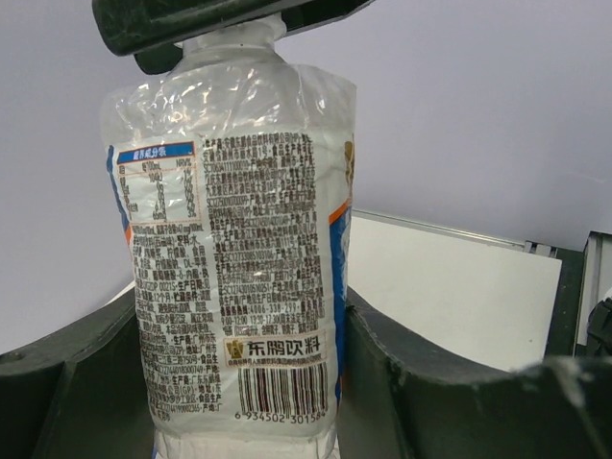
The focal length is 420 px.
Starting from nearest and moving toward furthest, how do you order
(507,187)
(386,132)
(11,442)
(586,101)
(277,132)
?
(11,442), (277,132), (586,101), (507,187), (386,132)

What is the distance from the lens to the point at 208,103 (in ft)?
0.282

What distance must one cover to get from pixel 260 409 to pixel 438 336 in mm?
594

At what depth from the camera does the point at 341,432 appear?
0.367 ft

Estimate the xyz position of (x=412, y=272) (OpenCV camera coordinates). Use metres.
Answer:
(0.185, 0.075, 0.753)

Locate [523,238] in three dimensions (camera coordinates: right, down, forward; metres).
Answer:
(0.408, 0.018, 0.829)

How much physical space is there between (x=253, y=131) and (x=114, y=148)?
3.2cm

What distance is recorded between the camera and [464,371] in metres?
0.069

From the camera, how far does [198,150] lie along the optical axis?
0.085 meters

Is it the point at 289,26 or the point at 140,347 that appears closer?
the point at 140,347

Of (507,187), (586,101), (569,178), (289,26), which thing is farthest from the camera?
(507,187)

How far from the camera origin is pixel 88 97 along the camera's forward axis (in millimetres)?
651

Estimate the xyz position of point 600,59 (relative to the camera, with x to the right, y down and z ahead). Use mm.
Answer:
(409, -238, 622)

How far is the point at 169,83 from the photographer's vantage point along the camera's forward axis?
0.288 feet

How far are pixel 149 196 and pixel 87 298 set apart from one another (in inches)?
29.99

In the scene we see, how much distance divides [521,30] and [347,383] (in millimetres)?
705

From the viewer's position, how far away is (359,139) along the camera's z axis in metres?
0.883

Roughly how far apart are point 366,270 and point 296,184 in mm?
694

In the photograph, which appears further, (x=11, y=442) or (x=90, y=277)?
(x=90, y=277)

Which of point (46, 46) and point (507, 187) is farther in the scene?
point (507, 187)

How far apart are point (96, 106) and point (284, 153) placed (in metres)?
0.706

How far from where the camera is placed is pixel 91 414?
72 millimetres

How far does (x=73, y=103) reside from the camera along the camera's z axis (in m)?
0.631
